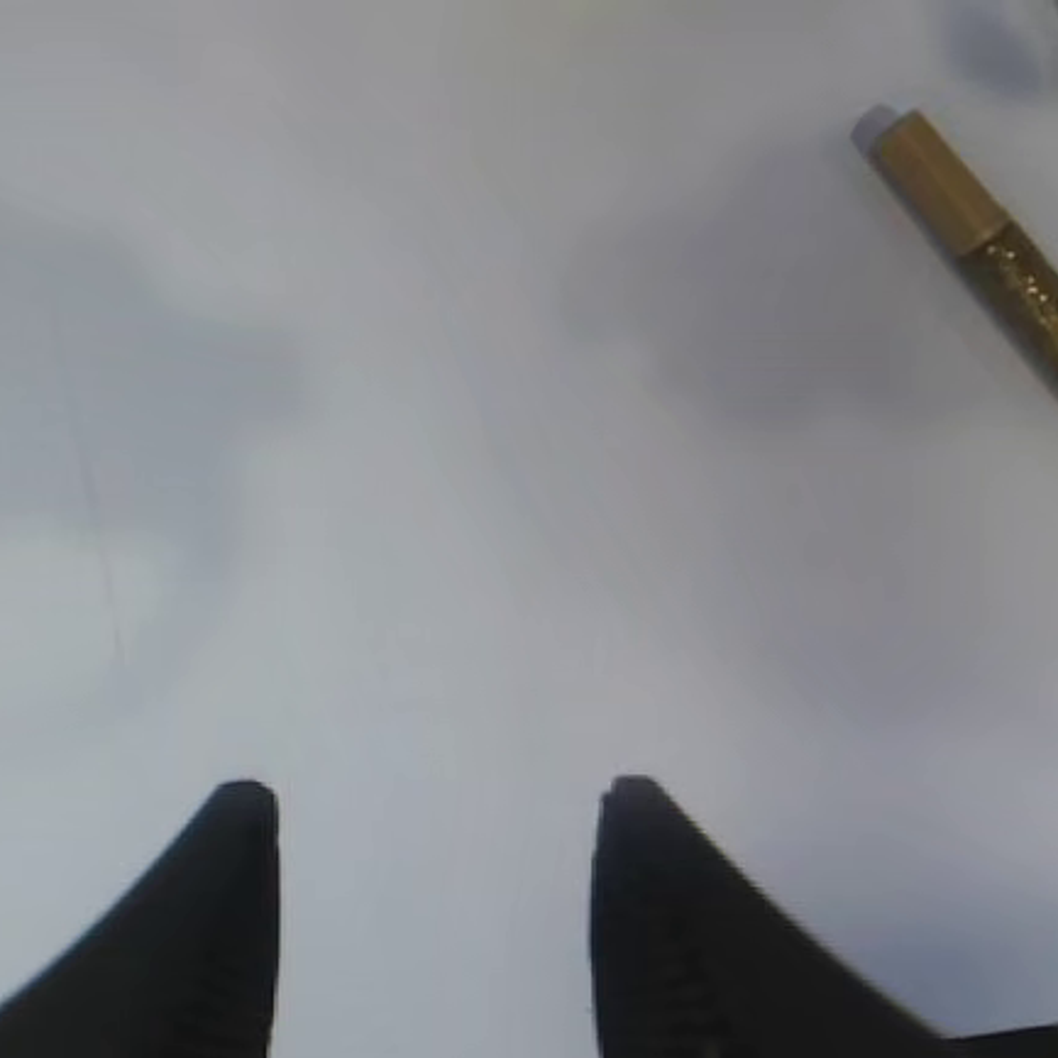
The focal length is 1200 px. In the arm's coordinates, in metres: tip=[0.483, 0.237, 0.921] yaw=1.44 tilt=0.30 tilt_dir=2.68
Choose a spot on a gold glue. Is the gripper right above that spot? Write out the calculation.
Gold glue: pixel (1037, 321)
Where the gripper would land: (363, 635)
Gap right in the image ~ 0.143 m
Gap up in the image ~ 0.067 m
Image right, in the arm's axes = (cos(yaw), sin(yaw)) = (cos(1.44), sin(1.44)) = (0.130, 0.991)
Image up, in the arm's axes = (-sin(yaw), cos(yaw)) = (-0.991, 0.130)
Move = gap right * image right + gap up * image up = 0.143 * (0.130, 0.991) + 0.067 * (-0.991, 0.130) = (-0.048, 0.150) m
New position = tip + move = (0.483, 0.237) + (-0.048, 0.150) = (0.435, 0.387) m
Distance to move = sqrt((-0.048)**2 + 0.150**2) = 0.157 m
Lined up (within 0.02 m)? 0.157 >= 0.02, so no
